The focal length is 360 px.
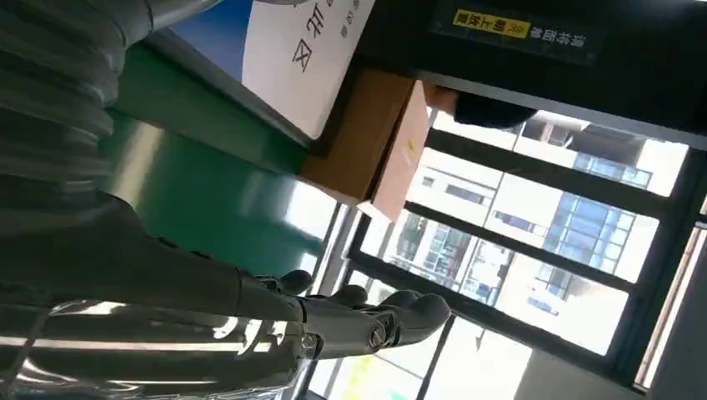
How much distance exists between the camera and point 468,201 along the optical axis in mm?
2872

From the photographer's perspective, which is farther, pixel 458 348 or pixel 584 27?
pixel 458 348

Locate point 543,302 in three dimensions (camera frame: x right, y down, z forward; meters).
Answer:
(1.351, 0.719, 2.561)

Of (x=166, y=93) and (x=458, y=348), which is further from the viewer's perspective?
(x=458, y=348)

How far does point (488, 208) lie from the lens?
2809mm

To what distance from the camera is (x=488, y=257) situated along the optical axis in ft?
9.01

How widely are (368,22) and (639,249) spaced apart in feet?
9.07

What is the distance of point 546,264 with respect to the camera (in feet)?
8.54

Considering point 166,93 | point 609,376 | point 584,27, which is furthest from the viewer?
point 609,376

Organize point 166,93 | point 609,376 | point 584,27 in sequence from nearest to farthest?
point 166,93 → point 584,27 → point 609,376

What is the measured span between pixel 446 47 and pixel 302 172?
26.7cm

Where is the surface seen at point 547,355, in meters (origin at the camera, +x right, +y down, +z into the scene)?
(1.297, 1.029, 2.400)

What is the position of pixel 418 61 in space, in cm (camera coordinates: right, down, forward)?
(8.5, -18.8, 47.9)

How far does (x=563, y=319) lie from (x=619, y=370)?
1.329 feet

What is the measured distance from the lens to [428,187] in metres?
2.99

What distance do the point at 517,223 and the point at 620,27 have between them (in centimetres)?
252.4

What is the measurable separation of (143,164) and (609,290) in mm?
2929

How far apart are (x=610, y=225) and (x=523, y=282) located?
716 millimetres

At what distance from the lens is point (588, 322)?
2.44 m

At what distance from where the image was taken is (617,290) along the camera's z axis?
240.2cm

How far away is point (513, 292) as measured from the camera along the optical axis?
8.651 ft

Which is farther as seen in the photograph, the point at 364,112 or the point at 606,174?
the point at 606,174

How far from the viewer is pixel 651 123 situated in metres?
0.39
